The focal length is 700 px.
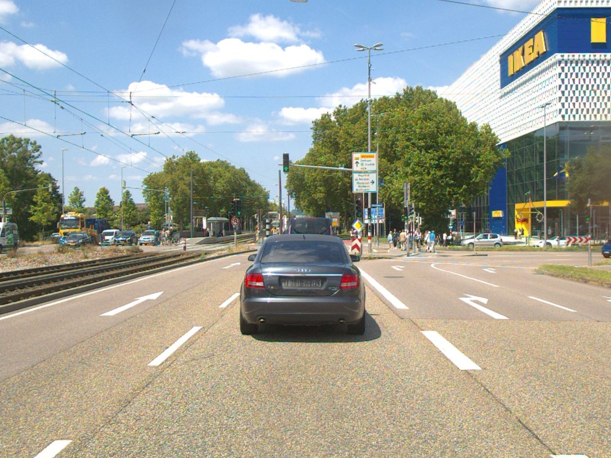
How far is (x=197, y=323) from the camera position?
11.6 metres

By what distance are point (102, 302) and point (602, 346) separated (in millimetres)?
9731

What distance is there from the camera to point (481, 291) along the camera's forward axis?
17.5 metres

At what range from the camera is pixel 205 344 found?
927 cm

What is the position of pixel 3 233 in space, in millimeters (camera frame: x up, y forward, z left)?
(-401, 59595, 25419)

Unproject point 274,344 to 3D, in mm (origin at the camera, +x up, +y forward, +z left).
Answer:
(-1468, 9331, 411)

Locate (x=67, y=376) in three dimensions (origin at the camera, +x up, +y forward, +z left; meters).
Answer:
(-1.45, 7.28, 2.45)

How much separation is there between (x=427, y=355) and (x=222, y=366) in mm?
2505

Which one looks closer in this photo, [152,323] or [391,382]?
[391,382]

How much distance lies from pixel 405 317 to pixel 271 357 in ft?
14.5

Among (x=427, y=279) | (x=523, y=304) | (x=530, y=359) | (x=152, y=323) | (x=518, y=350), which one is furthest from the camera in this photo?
(x=427, y=279)

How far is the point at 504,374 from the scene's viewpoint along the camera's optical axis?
24.5ft

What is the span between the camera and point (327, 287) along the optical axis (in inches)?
359

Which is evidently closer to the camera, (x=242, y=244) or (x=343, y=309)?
(x=343, y=309)

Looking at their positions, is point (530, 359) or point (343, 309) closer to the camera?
point (530, 359)

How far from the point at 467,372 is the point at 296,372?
72.4 inches

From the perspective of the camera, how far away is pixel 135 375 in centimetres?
723

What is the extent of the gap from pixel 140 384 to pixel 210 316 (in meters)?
5.33

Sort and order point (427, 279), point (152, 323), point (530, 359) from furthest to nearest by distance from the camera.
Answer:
point (427, 279) → point (152, 323) → point (530, 359)

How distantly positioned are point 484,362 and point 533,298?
839 cm

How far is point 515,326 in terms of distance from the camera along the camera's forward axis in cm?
1115

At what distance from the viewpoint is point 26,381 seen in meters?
7.10

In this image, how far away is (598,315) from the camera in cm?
1278
